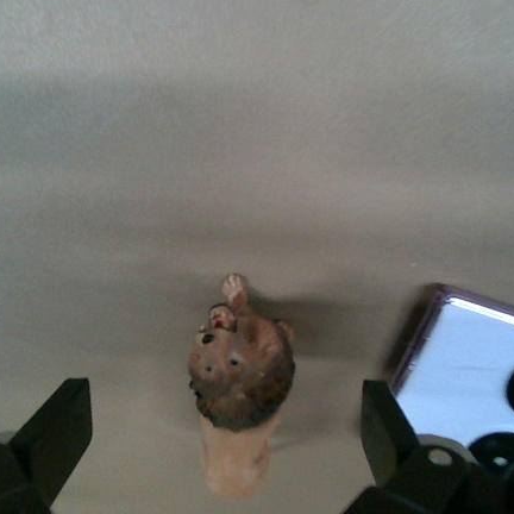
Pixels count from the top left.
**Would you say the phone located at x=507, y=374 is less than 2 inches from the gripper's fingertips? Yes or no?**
no

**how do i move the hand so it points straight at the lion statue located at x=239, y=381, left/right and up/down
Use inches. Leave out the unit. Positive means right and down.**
0.2, -0.9

